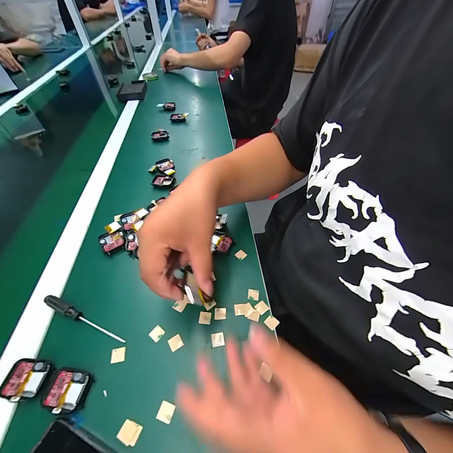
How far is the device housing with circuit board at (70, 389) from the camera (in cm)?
23.3
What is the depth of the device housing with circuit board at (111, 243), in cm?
36.0
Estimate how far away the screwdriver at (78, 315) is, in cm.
28.1
